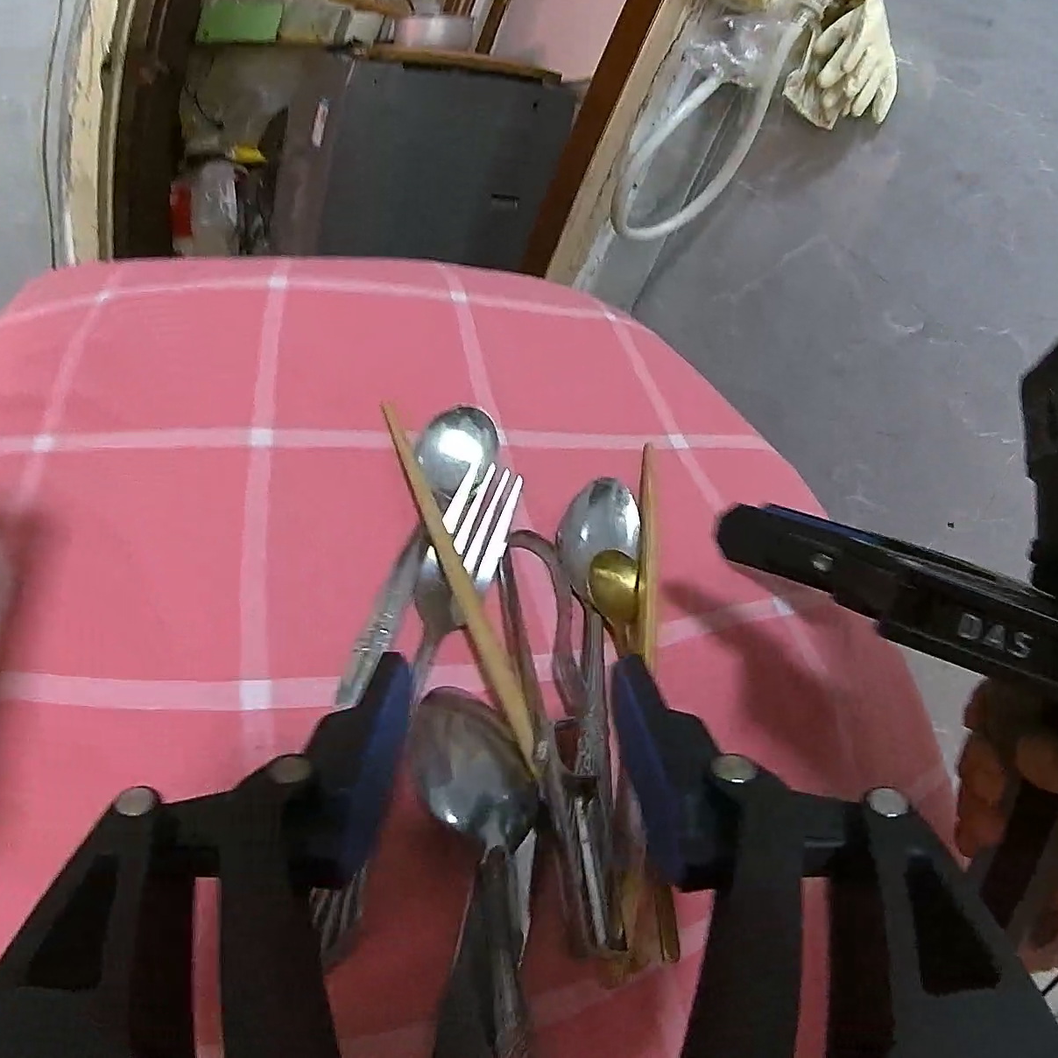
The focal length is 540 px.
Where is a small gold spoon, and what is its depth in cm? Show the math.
Location: (615, 586)
Edges: (613, 549), (615, 644)
Span in the image = √((615 − 613)² + (644 − 549)²) = 95 px
Real span ≈ 3.5 cm
Depth = focal length × real span / span in the image = 540 × 3.5 / 95 = 19.9 cm
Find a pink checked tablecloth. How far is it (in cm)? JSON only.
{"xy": [170, 463], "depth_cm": 17.7}
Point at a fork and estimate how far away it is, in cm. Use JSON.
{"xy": [485, 516], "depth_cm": 20.2}
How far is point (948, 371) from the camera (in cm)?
42.6
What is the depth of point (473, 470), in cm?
20.9
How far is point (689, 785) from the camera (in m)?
0.076
